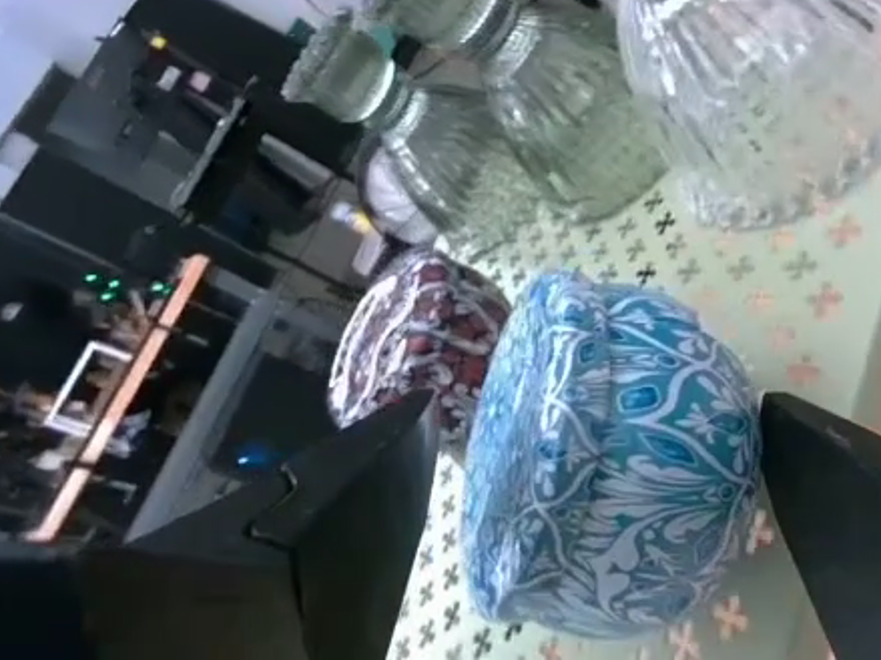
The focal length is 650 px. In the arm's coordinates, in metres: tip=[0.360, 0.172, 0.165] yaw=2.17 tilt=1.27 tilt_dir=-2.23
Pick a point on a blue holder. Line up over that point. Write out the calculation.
Blue holder: pixel (611, 456)
Going straight down, the gripper lands at: (595, 419)
Offset right in the picture ≈ 0.010 m
Offset up in the picture ≈ -0.015 m
Picture right, in the arm's axes = (cos(yaw), sin(yaw)) = (cos(2.17), sin(2.17)) = (-0.564, 0.826)
Picture up, in the arm's axes = (-sin(yaw), cos(yaw)) = (-0.826, -0.564)
Move = offset right × picture right + offset up × picture up = 0.010 × (-0.564, 0.826) + (-0.015) × (-0.826, -0.564) = (0.007, 0.017) m
New position = tip + move = (0.360, 0.172) + (0.007, 0.017) = (0.367, 0.189) m
Length of the move = √(0.007² + 0.017²) = 0.018 m
Lined up to begin with (within 0.02 m)? 0.018 < 0.02, so yes
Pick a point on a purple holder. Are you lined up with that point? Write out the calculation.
Purple holder: pixel (406, 334)
Going straight down, the gripper lands at: (595, 419)
Offset right in the picture ≈ -0.067 m
Offset up in the picture ≈ 0.065 m
Picture right, in the arm's axes = (cos(yaw), sin(yaw)) = (cos(2.17), sin(2.17)) = (-0.564, 0.826)
Picture up, in the arm's axes = (-sin(yaw), cos(yaw)) = (-0.826, -0.564)
Move = offset right × picture right + offset up × picture up = -0.067 × (-0.564, 0.826) + 0.065 × (-0.826, -0.564) = (-0.016, -0.092) m
New position = tip + move = (0.360, 0.172) + (-0.016, -0.092) = (0.344, 0.080) m
Length of the move = √((-0.016)² + (-0.092)²) = 0.093 m
Lined up (within 0.02 m)? 0.093 ≥ 0.02, so no
